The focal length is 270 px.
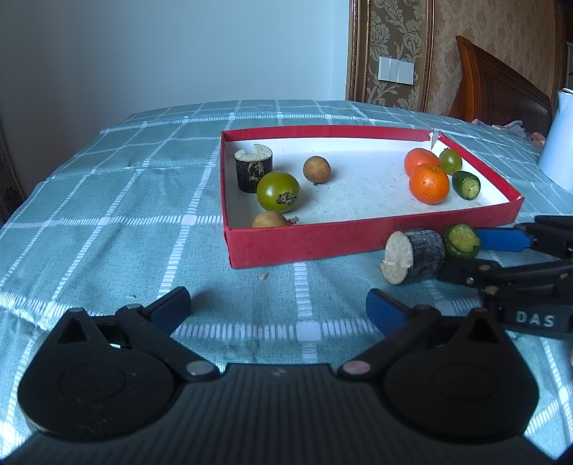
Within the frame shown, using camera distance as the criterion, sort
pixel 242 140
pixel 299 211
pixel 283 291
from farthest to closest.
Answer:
pixel 242 140, pixel 299 211, pixel 283 291

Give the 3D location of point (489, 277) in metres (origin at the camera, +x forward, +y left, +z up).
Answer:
(0.112, -0.118, -0.028)

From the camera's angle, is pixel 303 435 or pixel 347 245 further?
pixel 347 245

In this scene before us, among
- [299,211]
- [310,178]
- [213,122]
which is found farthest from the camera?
[213,122]

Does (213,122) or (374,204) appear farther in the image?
(213,122)

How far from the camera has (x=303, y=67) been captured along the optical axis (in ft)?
2.539

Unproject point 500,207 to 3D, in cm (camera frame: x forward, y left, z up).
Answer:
(18.8, -21.2, 1.8)

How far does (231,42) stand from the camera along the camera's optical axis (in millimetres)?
664

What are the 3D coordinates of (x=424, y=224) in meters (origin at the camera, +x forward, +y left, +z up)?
(0.174, -0.107, 0.001)

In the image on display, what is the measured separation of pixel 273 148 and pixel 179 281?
19.9 cm

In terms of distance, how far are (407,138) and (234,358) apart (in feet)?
1.174

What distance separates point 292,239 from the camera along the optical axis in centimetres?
16.3

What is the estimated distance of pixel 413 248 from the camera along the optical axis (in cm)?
14.6

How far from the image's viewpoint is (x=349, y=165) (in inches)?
11.65

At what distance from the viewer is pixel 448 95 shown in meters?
0.962

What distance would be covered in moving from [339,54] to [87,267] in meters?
0.910

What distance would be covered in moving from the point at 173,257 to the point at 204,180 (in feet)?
0.372

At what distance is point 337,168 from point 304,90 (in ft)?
2.194

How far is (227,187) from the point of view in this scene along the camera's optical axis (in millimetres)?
247

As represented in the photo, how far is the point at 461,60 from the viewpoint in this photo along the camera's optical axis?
2.787 ft

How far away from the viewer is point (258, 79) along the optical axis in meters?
0.761

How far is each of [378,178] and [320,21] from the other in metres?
0.747

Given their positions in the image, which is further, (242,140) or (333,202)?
(242,140)
